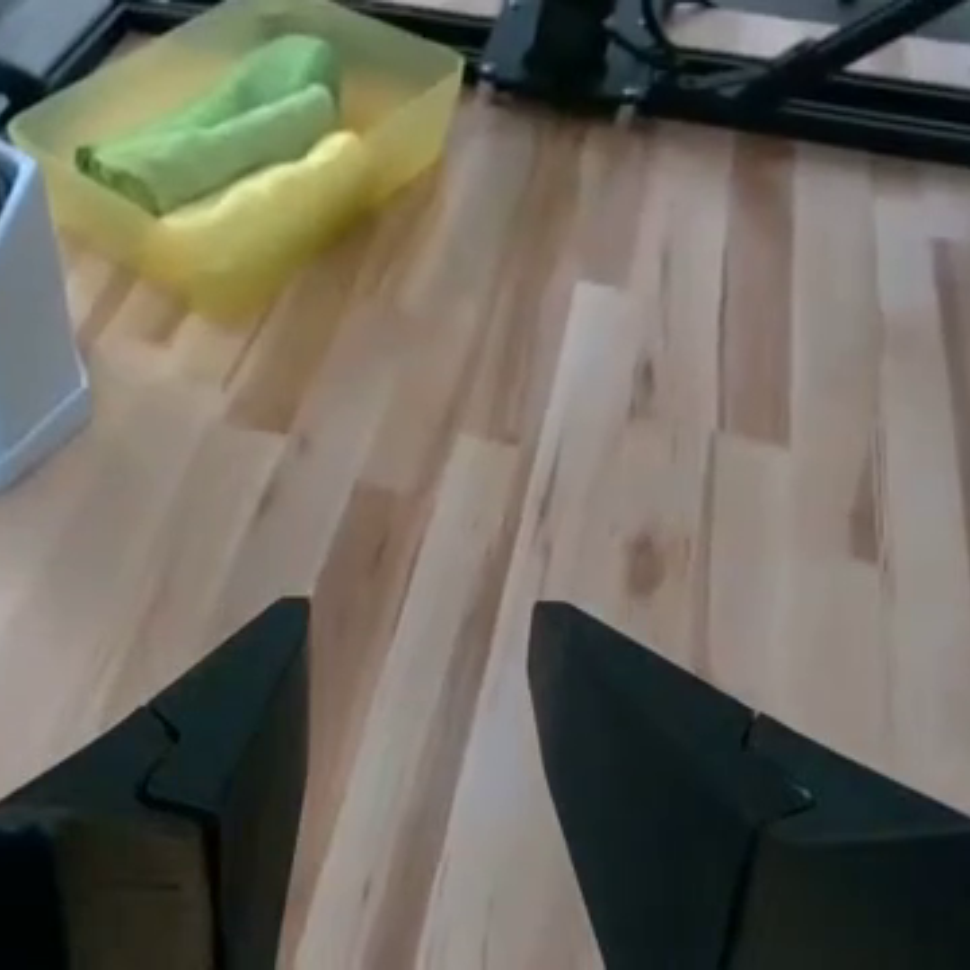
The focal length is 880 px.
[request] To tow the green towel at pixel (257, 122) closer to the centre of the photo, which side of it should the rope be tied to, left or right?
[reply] right
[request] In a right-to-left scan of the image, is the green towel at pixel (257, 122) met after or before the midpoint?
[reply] after
